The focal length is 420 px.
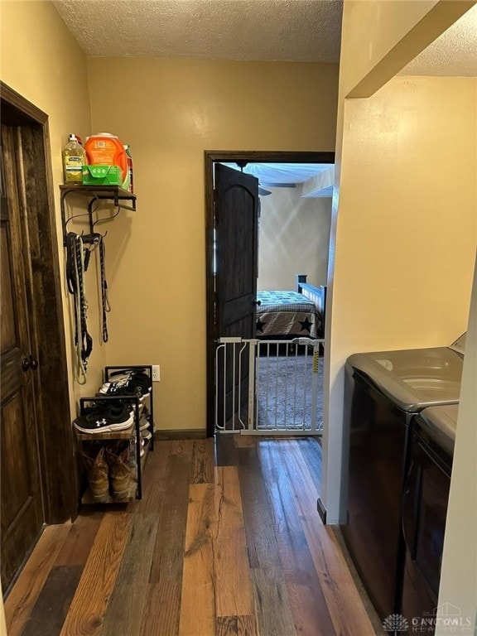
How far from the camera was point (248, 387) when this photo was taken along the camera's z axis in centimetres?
348

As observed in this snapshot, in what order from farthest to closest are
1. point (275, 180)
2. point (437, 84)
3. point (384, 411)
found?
point (275, 180) → point (437, 84) → point (384, 411)

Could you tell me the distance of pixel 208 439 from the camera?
303cm

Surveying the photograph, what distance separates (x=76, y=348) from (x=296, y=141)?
188 cm

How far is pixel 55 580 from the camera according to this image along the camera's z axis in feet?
5.83

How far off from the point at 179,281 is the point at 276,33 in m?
1.55

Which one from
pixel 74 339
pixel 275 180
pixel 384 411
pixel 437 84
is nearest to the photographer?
pixel 384 411

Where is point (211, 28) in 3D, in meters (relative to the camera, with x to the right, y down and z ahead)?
(-0.14, -1.54, 2.21)

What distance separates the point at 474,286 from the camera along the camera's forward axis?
0.73m

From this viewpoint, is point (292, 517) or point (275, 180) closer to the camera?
point (292, 517)

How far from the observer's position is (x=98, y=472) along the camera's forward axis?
7.11 feet

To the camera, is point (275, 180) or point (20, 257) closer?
point (20, 257)

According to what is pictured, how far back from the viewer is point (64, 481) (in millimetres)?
2100

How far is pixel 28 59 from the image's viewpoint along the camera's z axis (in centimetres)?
170

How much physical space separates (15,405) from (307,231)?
6373 millimetres

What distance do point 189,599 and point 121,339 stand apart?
5.51 ft

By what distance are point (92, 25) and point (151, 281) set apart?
1.45 metres

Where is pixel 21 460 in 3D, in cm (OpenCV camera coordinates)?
(-99, 65, 189)

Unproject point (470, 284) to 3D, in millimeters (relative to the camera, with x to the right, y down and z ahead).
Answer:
(1122, -162, 2008)

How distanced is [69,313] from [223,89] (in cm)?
170

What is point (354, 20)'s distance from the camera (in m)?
1.65

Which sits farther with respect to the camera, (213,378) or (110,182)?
(213,378)

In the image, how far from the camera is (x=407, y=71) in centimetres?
180
